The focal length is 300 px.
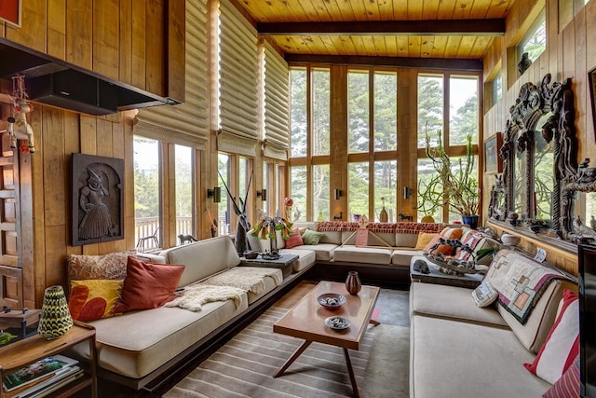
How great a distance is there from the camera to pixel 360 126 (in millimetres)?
5965

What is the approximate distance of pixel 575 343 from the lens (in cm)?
141

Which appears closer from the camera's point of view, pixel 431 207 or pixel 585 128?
pixel 585 128

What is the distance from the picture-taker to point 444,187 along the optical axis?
5266 millimetres

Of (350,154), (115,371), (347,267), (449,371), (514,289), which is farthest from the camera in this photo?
(350,154)

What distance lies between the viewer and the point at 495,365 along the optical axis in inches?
63.4

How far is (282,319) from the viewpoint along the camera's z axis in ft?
7.53

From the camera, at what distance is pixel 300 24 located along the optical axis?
192 inches

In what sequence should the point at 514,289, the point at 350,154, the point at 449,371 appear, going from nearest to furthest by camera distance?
the point at 449,371 < the point at 514,289 < the point at 350,154

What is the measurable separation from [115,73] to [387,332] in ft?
10.4

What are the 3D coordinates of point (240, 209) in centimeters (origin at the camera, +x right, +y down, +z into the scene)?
(-90, 16, 475)

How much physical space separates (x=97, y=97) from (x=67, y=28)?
64 cm

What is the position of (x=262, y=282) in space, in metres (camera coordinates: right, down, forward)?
(-0.38, 0.88, 3.16)

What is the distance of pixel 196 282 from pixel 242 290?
0.58 m

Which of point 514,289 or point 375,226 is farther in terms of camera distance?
point 375,226

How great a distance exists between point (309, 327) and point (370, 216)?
3994mm

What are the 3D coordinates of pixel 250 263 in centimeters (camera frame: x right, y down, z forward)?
(-60, 81, 382)

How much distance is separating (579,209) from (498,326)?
105 cm

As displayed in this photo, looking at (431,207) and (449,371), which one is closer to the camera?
(449,371)

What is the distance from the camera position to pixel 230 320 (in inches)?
104

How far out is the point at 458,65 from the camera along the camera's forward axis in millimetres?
5297

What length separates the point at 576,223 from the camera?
2.20m

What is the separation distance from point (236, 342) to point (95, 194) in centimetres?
179
